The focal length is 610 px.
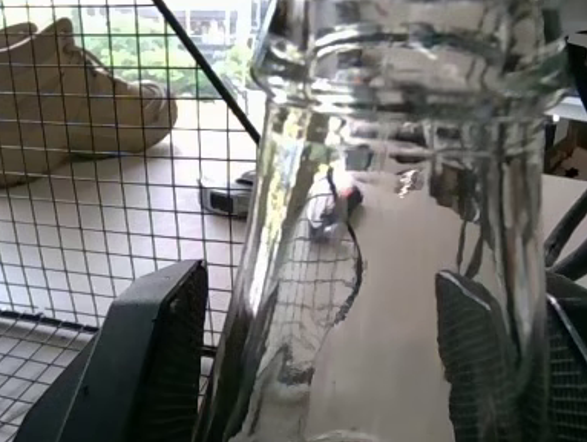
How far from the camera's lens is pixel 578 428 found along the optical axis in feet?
0.21

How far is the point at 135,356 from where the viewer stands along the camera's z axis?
6.8 centimetres

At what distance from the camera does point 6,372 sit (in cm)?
27.5

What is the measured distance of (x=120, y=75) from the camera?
57.7cm

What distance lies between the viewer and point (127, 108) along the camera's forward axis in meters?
0.59

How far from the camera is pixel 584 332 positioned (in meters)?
0.07

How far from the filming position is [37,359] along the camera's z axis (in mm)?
285

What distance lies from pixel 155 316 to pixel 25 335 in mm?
264

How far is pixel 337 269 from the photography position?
0.229 ft

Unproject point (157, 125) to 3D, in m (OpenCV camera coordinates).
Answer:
(-0.140, -0.098, 0.626)

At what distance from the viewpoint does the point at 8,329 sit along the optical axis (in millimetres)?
305

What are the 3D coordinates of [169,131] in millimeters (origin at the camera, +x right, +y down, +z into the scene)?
(-133, -96, 655)

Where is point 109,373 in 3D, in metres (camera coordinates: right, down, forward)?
(-0.020, 0.017, 0.066)
